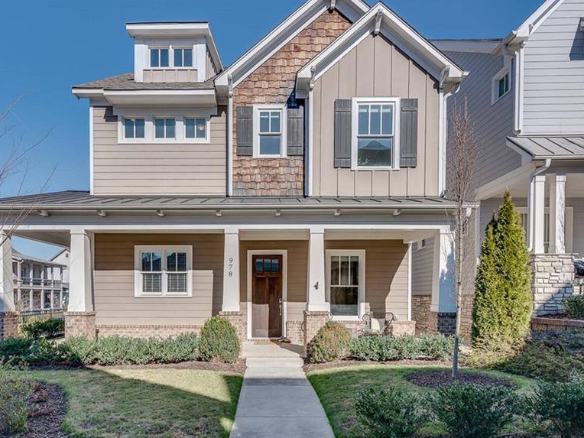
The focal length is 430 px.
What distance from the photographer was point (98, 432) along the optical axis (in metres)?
4.90

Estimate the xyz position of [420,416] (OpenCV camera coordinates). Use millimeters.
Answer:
(1287, 1985, 4369)

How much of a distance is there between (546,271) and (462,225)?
3896mm

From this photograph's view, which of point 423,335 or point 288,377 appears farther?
point 423,335

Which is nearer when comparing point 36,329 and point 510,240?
point 510,240

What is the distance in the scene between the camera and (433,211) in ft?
33.4

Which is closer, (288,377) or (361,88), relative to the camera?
(288,377)

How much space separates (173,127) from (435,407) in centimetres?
965

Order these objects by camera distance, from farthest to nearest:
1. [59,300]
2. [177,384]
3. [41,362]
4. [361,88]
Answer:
[59,300]
[361,88]
[41,362]
[177,384]

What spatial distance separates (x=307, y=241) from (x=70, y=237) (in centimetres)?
607

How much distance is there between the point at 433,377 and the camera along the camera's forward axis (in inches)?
297

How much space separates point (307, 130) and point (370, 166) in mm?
1863

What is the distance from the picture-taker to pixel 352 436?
5.05 metres

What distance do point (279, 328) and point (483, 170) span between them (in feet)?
25.5

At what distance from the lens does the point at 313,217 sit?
1015cm

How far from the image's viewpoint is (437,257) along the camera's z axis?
33.6ft

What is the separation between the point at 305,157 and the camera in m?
11.4

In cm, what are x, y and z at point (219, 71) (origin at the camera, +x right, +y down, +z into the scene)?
(-240, -480, 1400)

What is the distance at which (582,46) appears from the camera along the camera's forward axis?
11818 mm

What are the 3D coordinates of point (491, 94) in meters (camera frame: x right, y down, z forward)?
(5.93, -3.72, 13.50)

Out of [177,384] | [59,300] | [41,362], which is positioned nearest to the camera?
[177,384]

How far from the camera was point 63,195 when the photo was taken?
36.1ft

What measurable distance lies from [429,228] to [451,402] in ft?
20.5
